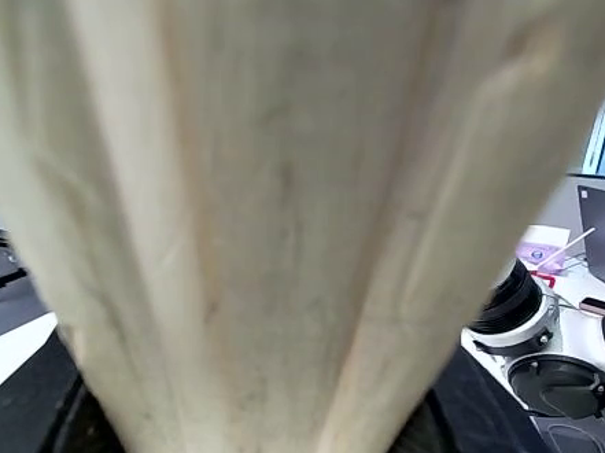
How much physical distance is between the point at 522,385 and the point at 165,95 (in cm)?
36.5

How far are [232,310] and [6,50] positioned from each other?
31 millimetres

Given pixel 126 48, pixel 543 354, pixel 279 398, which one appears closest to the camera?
pixel 126 48

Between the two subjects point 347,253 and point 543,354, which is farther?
point 543,354

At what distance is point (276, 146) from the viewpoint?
36 mm

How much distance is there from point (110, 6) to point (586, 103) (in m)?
0.04

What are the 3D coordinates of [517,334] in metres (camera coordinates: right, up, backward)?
(0.162, -0.082, -0.330)

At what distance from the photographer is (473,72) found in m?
0.04

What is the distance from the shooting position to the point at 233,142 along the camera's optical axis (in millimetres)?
35

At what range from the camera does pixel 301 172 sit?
0.121 ft

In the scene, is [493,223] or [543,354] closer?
[493,223]

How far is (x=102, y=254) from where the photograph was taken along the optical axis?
0.04 metres

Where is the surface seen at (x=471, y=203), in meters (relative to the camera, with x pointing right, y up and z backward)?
(0.016, 0.002, -0.042)

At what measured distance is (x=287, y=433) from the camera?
0.194 feet

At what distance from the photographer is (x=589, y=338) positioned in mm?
326

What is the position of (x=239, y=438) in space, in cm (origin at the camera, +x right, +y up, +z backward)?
(-0.9, -3.1, -5.9)

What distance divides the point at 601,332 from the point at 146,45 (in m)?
0.39

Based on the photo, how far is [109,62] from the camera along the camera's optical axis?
32mm

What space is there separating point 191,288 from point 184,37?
25 millimetres

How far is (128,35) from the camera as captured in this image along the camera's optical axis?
0.102 feet

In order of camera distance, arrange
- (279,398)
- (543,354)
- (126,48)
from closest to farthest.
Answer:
1. (126,48)
2. (279,398)
3. (543,354)

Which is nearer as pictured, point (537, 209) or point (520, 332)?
point (537, 209)

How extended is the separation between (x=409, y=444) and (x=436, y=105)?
5.0cm
